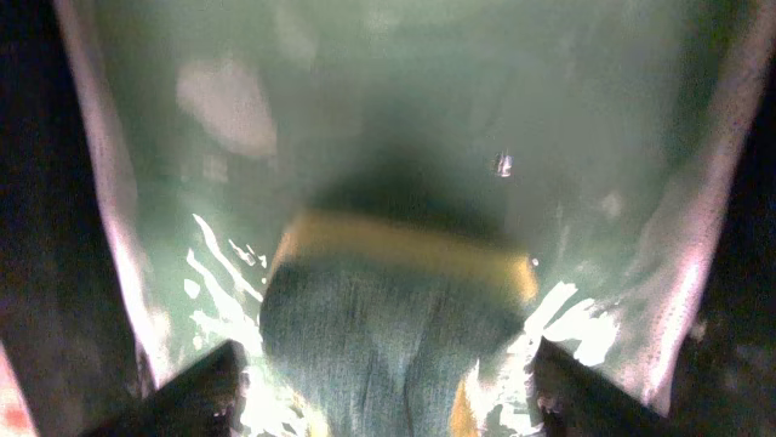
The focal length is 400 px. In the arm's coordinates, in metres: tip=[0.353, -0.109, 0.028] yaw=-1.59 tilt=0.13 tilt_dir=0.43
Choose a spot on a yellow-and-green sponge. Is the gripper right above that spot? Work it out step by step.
Yellow-and-green sponge: at (388, 304)
Spot straight below the gripper: (389, 346)
Gap right in the image ≈ 0.000 m
Gap up in the image ≈ 0.011 m
Image right, in the arm's axes = (cos(yaw), sin(yaw)) = (cos(-1.59), sin(-1.59)) = (-0.019, -1.000)
Image up, in the arm's axes = (-sin(yaw), cos(yaw)) = (1.000, -0.019)
Move = gap right · image right + gap up · image up = 0.000 · (-0.019, -1.000) + 0.011 · (1.000, -0.019) = (0.011, 0.000) m
Target = tip + move = (0.353, -0.109) + (0.011, 0.000) = (0.364, -0.109) m
Length of the move = √(0.011² + 0.000²) = 0.011 m
Lined up (within 0.02 m)? 0.011 < 0.02, so yes
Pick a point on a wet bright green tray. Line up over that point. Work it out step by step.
Wet bright green tray: at (400, 96)
Spot straight below the gripper: (389, 346)
Gap right in the image ≈ 0.002 m
Gap up in the image ≈ 0.060 m
Image right, in the arm's axes = (cos(yaw), sin(yaw)) = (cos(-1.59), sin(-1.59)) = (-0.019, -1.000)
Image up, in the arm's axes = (-sin(yaw), cos(yaw)) = (1.000, -0.019)
Move = gap right · image right + gap up · image up = 0.002 · (-0.019, -1.000) + 0.060 · (1.000, -0.019) = (0.060, -0.003) m
Target = tip + move = (0.353, -0.109) + (0.060, -0.003) = (0.413, -0.112) m
Length of the move = √(0.060² + (-0.003)²) = 0.060 m
Lined up to begin with (within 0.02 m)? 0.060 ≥ 0.02, so no
